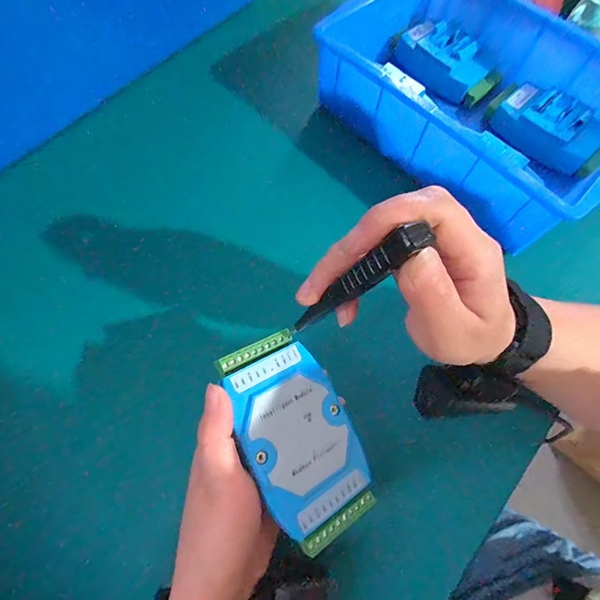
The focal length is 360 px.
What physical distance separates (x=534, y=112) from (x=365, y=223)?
0.35 m

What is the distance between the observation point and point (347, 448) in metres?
0.23

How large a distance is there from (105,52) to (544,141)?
1.594ft

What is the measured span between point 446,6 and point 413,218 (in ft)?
1.36

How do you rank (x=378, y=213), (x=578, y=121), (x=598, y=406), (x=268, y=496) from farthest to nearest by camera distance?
(x=578, y=121)
(x=598, y=406)
(x=268, y=496)
(x=378, y=213)

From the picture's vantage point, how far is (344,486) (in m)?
0.22

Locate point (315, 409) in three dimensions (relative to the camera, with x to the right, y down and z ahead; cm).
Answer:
(0.9, 6.9, 23.0)

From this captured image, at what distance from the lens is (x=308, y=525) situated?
20.9 centimetres

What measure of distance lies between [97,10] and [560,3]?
0.71 meters

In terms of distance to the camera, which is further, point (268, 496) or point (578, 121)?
point (578, 121)

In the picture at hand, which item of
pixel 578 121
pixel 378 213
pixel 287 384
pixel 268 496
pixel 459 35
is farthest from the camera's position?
pixel 459 35

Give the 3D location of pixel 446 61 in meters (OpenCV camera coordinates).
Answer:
(0.161, -0.262, 0.400)

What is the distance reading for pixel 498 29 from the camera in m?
0.39

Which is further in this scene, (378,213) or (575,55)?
(575,55)

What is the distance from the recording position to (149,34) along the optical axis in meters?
0.42

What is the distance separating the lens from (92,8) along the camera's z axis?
0.39m

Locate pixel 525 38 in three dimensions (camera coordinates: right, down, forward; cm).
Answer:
(23.8, -27.6, 38.5)

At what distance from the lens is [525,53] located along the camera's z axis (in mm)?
392

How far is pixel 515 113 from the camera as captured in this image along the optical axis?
38.0 centimetres

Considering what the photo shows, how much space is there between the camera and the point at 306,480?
21.5 cm

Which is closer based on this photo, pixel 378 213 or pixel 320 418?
pixel 378 213

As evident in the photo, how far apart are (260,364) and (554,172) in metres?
0.38

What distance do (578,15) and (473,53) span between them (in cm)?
25.4
